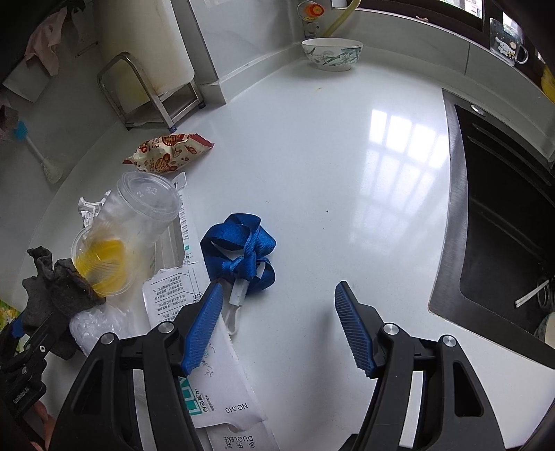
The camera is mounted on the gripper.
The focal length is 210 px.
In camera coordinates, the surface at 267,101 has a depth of 266 millimetres.
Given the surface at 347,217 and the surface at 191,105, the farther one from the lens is the surface at 191,105.
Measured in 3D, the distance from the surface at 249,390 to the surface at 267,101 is 329 millimetres.
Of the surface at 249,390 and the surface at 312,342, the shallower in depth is the surface at 249,390.
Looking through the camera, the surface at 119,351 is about 57 millimetres away.
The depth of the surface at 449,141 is 179 millimetres.
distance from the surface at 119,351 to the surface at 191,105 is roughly 350 millimetres
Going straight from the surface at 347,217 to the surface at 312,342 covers 93 millimetres.
